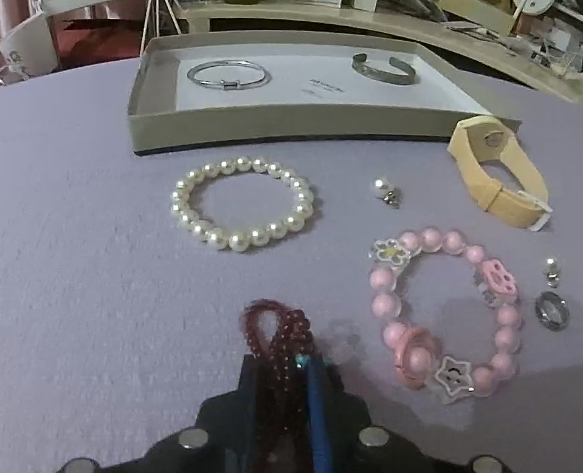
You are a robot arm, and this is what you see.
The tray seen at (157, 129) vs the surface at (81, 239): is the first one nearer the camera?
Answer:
no
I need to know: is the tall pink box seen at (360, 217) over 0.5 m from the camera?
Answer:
This image doesn't seem to have a tall pink box in it.
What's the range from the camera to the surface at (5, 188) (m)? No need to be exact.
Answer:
About 0.19 m.
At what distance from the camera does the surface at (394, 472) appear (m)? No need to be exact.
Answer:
I'd say 0.06 m.
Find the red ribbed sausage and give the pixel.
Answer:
I can't spot any red ribbed sausage.
